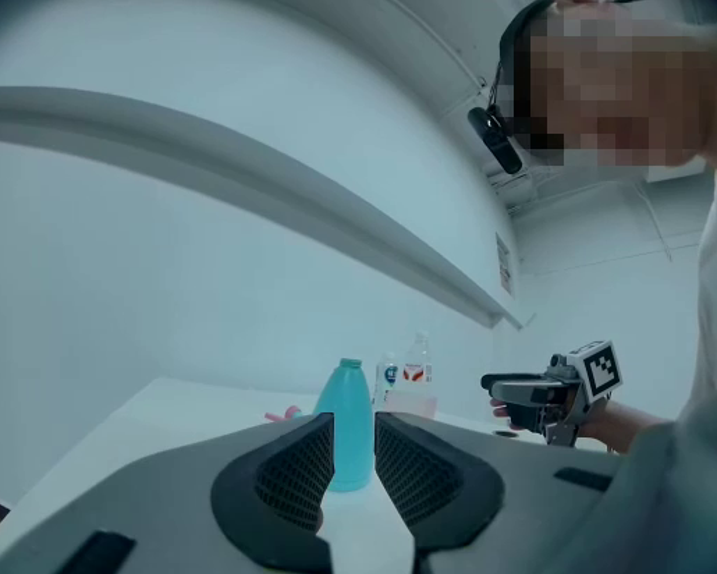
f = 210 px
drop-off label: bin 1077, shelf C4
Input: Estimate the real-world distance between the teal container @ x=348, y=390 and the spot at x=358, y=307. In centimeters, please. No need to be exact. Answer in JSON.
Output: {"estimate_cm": 68}
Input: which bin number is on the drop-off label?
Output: bin 1077
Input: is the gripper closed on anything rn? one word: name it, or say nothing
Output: nothing
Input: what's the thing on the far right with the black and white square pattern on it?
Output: a handheld gripper device
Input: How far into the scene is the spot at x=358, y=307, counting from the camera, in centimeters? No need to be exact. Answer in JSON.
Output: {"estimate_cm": 89}
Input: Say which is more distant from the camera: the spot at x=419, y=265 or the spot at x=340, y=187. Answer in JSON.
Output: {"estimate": "spot at x=419, y=265"}
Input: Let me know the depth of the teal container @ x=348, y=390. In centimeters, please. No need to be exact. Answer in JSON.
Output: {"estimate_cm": 21}
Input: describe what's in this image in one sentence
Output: A gripper's dark jaws are open in front of a teal bottle on a white table, with other bottles behind it and a person at the right holding another gripper device.
